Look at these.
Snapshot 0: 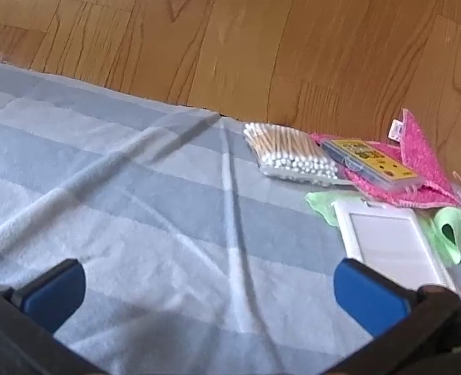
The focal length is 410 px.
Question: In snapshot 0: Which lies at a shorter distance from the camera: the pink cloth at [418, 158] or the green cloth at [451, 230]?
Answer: the green cloth

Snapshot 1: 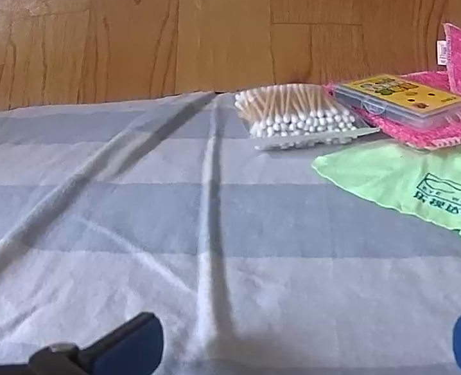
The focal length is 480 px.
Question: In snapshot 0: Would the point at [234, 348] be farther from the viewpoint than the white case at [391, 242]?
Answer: No.

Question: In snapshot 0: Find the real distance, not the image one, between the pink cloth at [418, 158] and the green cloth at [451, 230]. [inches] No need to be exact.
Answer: Approximately 5 inches.

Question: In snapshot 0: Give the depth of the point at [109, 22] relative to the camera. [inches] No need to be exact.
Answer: It's about 17 inches away.

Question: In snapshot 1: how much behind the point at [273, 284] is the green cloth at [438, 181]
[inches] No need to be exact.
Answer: My estimate is 2 inches.

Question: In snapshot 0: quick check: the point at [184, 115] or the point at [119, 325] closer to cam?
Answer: Closer: the point at [119, 325]

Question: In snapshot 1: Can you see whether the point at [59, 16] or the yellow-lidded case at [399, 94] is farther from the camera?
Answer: That would be the point at [59, 16].

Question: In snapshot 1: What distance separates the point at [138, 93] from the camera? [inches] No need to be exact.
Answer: 17 inches.

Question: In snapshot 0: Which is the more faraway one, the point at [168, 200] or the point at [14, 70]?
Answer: I'd go with the point at [14, 70].

